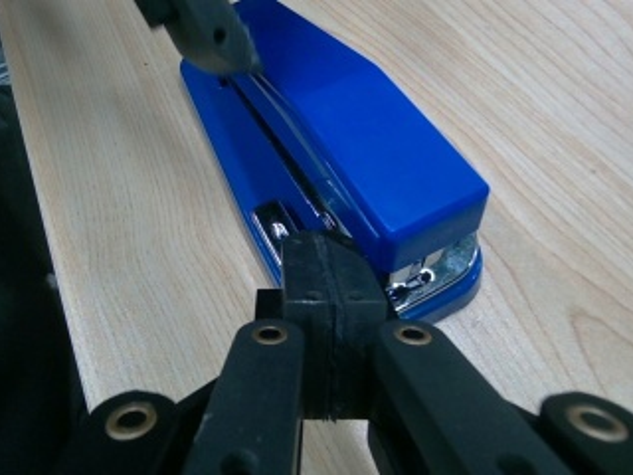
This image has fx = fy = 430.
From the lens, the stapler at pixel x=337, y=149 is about 87mm away.
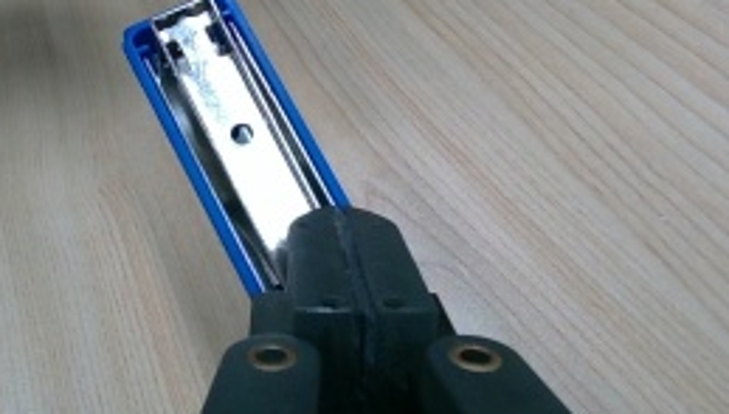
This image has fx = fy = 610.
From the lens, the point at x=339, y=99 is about 215mm away.
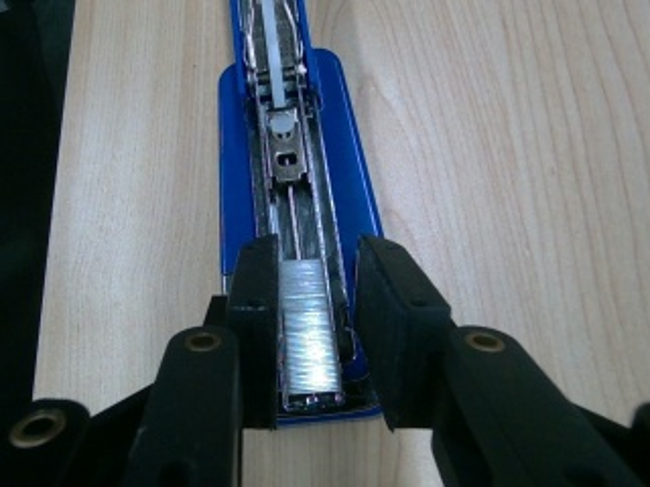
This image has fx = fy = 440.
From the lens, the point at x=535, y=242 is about 160mm away.
